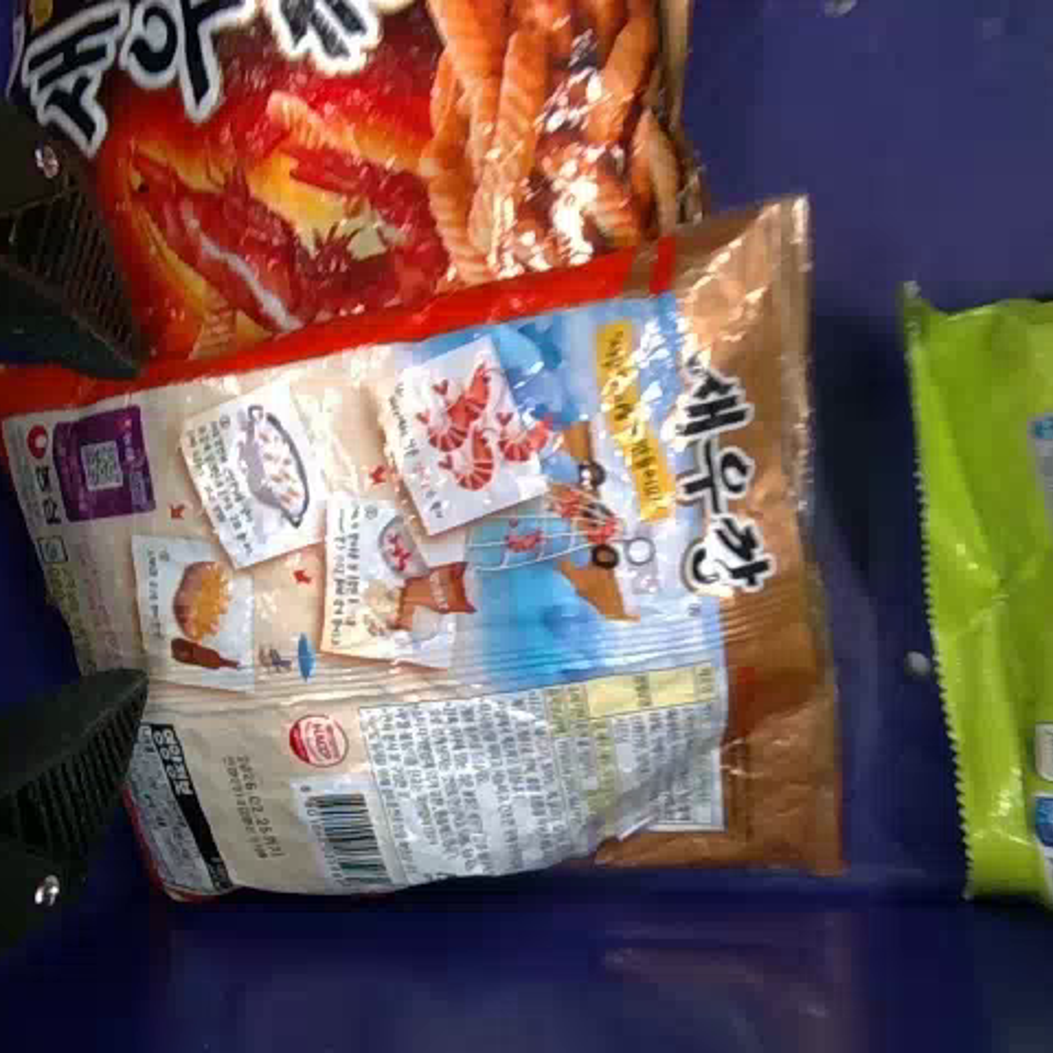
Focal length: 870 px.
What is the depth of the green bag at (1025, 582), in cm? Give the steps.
True size: about 13.6 cm
Edge pixels: (1025, 299), (1025, 896)
Apparent size = 896 - 299 = 597 px
Distance = focal length * true size / apparent size = 870 * 13.6 / 597 = 19.8 cm
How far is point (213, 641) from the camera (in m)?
0.218
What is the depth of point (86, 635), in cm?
23.2
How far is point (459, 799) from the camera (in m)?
0.218
